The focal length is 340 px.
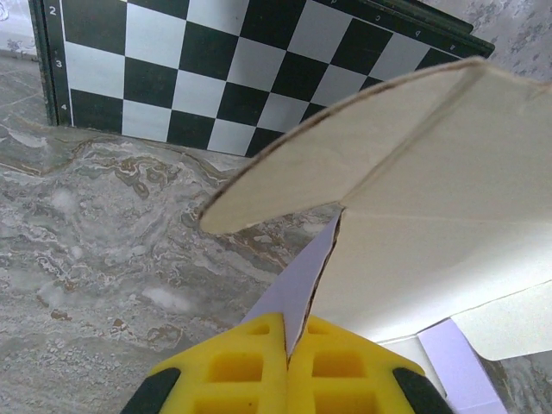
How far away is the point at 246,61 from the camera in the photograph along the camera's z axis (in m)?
0.275

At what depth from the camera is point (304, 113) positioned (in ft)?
1.064

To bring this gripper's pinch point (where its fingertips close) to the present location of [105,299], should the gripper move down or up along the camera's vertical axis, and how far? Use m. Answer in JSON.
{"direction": "down", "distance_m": 0.026}

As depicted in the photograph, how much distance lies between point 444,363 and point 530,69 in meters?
0.571

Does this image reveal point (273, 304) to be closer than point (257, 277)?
Yes

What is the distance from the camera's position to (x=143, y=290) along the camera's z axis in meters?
0.234

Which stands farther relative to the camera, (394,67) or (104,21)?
(394,67)

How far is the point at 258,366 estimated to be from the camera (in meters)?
0.067

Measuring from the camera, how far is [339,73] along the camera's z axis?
0.295 m

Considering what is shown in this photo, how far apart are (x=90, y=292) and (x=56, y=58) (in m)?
0.176

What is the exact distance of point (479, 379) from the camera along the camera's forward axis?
24.9 centimetres

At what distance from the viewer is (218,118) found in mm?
315

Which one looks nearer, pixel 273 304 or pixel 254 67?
pixel 273 304

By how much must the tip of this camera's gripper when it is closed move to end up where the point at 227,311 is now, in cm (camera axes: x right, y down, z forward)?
(-4.0, 4.1, 15.3)

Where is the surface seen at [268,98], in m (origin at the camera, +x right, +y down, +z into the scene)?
(-0.010, -0.098, 0.306)

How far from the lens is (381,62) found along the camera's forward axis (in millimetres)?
292

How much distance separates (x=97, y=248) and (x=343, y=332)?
218 millimetres

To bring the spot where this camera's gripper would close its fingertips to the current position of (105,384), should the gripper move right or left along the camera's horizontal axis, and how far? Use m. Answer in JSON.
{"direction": "left", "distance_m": 0.102}

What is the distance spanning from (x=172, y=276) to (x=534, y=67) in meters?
0.684

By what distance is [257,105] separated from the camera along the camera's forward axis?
0.310 meters

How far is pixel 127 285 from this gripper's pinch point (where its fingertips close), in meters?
0.176

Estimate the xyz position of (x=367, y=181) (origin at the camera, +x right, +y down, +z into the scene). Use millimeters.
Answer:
(17, -5, 67)

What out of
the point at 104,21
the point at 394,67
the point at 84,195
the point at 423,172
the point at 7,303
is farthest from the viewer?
the point at 394,67

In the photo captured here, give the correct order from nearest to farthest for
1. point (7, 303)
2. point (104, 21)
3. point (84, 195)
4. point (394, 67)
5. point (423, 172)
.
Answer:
point (423, 172) → point (7, 303) → point (104, 21) → point (84, 195) → point (394, 67)

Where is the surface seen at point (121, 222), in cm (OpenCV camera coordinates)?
(-12.3, 1.1, 26.0)

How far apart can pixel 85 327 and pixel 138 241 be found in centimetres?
6.9

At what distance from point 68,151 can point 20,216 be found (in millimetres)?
72
